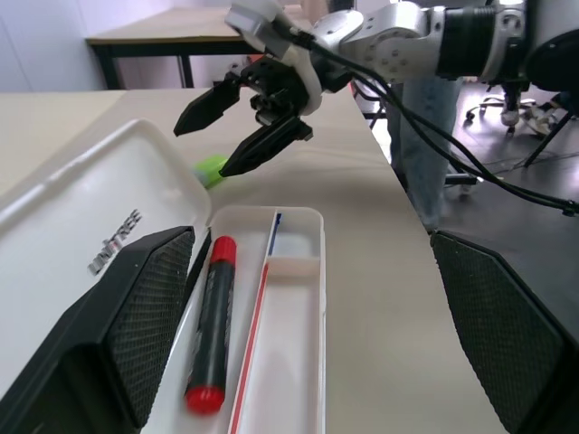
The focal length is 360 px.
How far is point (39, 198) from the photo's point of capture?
0.503ft

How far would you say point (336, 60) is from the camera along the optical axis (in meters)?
0.296

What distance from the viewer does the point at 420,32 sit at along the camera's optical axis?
0.282 m

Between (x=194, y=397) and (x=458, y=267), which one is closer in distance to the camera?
(x=458, y=267)

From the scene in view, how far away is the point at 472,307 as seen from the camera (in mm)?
82

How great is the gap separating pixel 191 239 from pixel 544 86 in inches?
12.06

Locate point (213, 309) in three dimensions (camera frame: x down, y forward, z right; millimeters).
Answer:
(50, 195, -41)

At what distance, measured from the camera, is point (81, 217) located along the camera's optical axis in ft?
0.569

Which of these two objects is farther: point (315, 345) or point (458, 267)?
point (315, 345)

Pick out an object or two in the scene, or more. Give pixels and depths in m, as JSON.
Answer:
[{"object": "red marker", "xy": [210, 335], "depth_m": 0.181}]

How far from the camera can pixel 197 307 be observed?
0.210 metres

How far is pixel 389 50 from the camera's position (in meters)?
0.293

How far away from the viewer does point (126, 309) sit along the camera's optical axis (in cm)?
6.2

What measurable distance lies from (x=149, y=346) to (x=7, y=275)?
100 millimetres

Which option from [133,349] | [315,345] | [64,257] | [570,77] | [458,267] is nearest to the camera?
[133,349]

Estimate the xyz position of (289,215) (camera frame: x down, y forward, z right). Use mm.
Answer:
(-2, 288, 1)

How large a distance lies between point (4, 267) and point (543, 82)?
35.8 centimetres

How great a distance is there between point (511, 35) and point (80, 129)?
495mm
